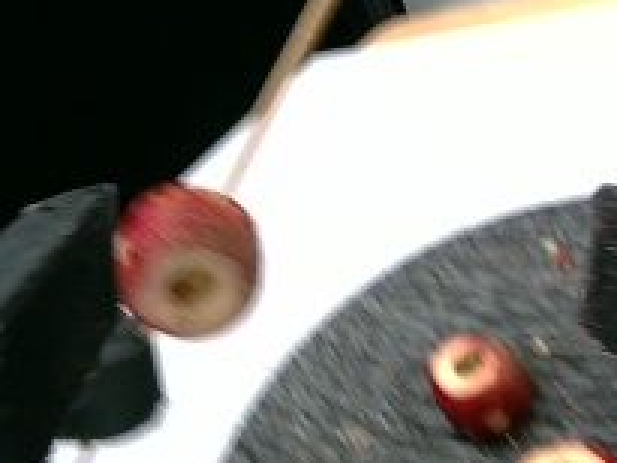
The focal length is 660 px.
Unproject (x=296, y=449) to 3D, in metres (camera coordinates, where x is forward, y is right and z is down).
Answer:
(0.227, -0.004, 0.074)

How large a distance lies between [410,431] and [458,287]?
0.191ft

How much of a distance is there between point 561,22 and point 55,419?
428 millimetres

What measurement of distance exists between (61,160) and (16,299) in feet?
4.34

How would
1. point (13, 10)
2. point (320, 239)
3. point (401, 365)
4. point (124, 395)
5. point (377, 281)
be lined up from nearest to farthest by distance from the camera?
1. point (124, 395)
2. point (401, 365)
3. point (377, 281)
4. point (320, 239)
5. point (13, 10)

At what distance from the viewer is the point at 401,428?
0.22m

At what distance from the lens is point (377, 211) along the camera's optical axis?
0.35 m

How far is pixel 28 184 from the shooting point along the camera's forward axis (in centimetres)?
125.6

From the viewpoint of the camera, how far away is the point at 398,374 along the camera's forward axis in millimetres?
234

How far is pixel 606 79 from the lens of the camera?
0.34 meters

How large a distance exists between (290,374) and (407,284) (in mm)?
57

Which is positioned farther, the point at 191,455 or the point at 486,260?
the point at 191,455

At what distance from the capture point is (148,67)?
138.7 cm

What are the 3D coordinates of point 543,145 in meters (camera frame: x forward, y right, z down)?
(0.319, 0.115, -0.042)

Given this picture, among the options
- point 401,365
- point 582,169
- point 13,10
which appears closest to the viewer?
point 401,365

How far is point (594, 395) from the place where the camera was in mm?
192

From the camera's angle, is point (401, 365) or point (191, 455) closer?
point (401, 365)

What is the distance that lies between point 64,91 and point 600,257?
133.2 cm

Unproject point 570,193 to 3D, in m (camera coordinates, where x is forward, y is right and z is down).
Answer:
(0.280, 0.112, -0.016)

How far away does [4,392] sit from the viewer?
0.205 ft

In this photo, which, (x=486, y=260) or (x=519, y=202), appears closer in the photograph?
(x=486, y=260)

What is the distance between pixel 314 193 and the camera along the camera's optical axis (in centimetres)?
41.3

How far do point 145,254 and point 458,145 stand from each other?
26.9cm
